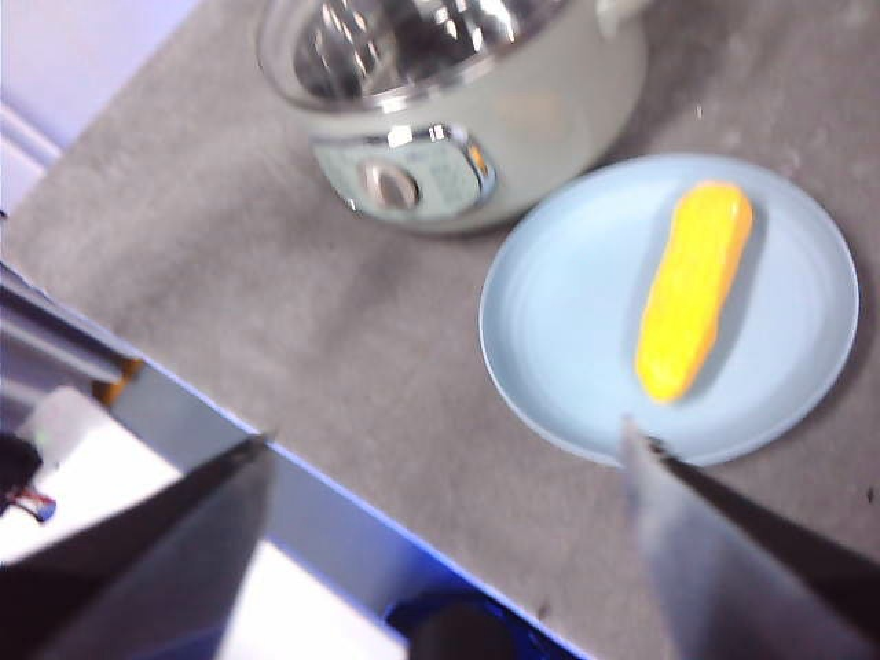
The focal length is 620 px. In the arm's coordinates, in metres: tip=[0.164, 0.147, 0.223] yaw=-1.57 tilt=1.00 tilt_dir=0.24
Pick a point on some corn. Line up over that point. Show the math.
Corn: pixel (695, 289)
Where the gripper would land: (599, 611)
Gap right in the picture ≈ 0.075 m
Gap up in the picture ≈ 0.145 m
Picture right, in the arm's axes = (cos(yaw), sin(yaw)) = (cos(-1.57), sin(-1.57)) = (0.001, -1.000)
Picture up, in the arm's axes = (-sin(yaw), cos(yaw)) = (1.000, 0.001)
Move = gap right × picture right + gap up × picture up = 0.075 × (0.001, -1.000) + 0.145 × (1.000, 0.001) = (0.145, -0.075) m
Target = tip + move = (0.164, 0.147) + (0.145, -0.075) = (0.309, 0.072) m
Length of the move = √(0.145² + (-0.075)²) = 0.163 m
Already lined up (within 0.02 m)? 0.163 ≥ 0.02, so no
